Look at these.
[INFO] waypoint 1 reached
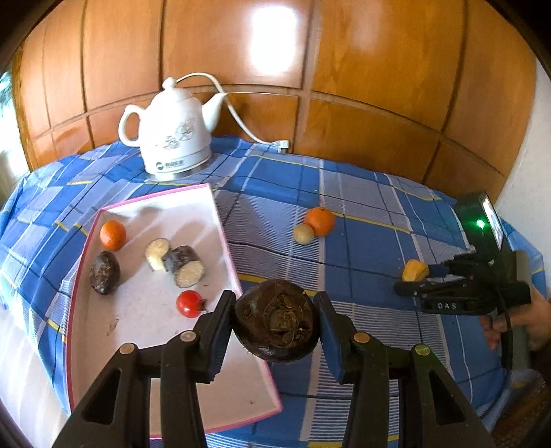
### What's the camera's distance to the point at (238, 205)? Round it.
0.31m

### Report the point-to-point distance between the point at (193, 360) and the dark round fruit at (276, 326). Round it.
0.04m

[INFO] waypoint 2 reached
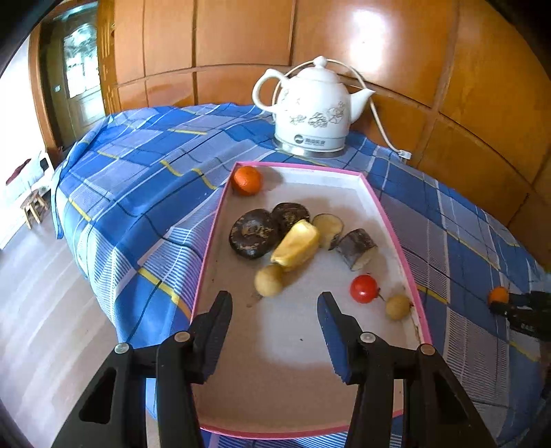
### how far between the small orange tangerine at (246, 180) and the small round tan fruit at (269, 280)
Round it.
0.14m

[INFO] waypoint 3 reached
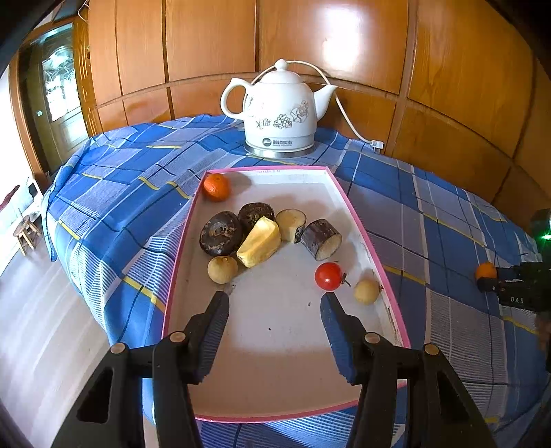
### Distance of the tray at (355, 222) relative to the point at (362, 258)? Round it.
0.04m

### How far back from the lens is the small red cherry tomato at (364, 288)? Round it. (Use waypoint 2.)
0.17m

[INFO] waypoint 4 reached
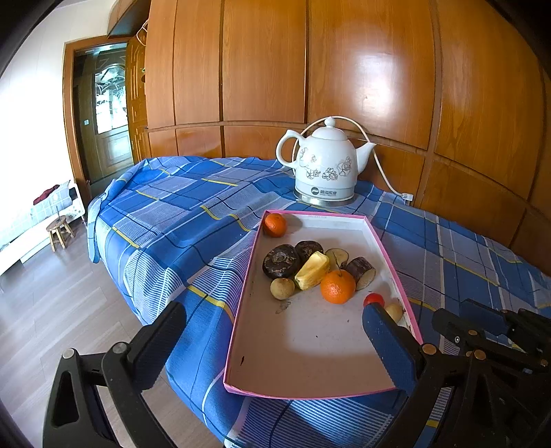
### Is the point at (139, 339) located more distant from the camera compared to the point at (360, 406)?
no

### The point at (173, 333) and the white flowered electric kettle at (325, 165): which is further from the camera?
the white flowered electric kettle at (325, 165)

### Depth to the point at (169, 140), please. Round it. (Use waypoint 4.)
1.01m

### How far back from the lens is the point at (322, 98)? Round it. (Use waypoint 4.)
0.52m

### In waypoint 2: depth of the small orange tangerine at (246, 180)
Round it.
0.25m

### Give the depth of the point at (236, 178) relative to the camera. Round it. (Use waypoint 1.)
0.37m

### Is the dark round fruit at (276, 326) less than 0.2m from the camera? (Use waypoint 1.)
yes

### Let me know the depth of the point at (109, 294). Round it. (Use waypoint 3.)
0.17m

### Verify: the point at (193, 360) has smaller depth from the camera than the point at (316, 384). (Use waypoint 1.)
yes

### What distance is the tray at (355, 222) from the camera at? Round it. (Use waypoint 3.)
0.22m

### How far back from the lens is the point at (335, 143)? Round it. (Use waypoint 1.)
0.47m

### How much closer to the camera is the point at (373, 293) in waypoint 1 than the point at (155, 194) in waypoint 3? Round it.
0.05m

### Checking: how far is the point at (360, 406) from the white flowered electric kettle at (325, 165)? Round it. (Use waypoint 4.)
0.42m

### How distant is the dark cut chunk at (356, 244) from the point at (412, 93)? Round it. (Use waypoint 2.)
0.45m

